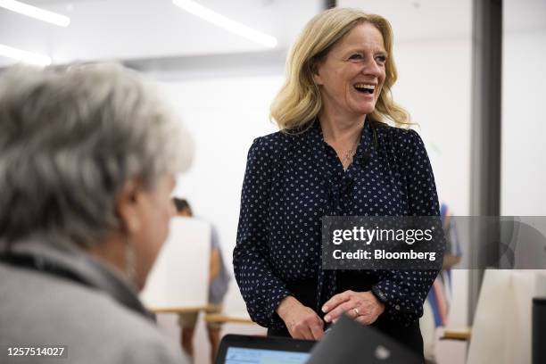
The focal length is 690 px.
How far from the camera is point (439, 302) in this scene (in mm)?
3992

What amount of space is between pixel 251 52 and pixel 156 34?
0.62m

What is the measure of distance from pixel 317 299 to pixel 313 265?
9 cm

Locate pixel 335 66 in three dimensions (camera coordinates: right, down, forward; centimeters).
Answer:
(18, -33, 199)

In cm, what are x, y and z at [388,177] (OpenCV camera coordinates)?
(32, -1, 189)

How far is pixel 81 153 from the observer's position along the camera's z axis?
2.60 feet

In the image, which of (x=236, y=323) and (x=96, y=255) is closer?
(x=96, y=255)

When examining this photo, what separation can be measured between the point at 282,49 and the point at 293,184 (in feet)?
8.26

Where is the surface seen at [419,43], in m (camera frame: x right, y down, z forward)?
(0.89, -0.84, 4.18)

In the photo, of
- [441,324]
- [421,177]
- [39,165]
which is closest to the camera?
[39,165]

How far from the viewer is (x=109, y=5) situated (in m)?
4.44

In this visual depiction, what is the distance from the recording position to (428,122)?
410 cm

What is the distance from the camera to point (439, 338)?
3.95 meters

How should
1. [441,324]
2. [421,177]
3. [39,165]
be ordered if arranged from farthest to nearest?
[441,324]
[421,177]
[39,165]

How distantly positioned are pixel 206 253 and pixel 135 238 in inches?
136

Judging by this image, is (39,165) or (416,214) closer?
(39,165)

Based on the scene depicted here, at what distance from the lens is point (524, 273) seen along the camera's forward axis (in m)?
3.30

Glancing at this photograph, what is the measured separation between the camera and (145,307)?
0.82m

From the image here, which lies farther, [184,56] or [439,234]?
[184,56]

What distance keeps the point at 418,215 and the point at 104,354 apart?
134 centimetres

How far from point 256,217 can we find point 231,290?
2.40 metres

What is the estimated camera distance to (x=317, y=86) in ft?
6.72

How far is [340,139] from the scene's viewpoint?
199 centimetres
